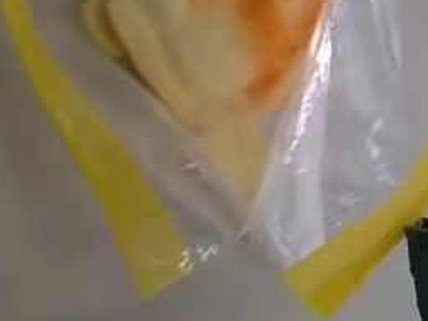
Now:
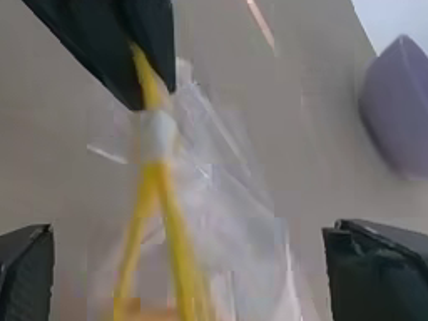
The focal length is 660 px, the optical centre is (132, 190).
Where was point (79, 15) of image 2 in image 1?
out of view
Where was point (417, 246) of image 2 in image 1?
on the gripper
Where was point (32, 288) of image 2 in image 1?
on the gripper
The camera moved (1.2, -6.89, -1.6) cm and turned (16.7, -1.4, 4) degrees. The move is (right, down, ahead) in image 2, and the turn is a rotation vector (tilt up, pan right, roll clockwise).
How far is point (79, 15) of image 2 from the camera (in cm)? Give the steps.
Same point in image 1: out of view, so can't triangulate
Estimated depth ≈ 13.6 cm
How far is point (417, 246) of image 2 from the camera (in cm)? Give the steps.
Same point in image 1: it moves with the camera, so can't triangulate
Estimated depth ≈ 7.9 cm
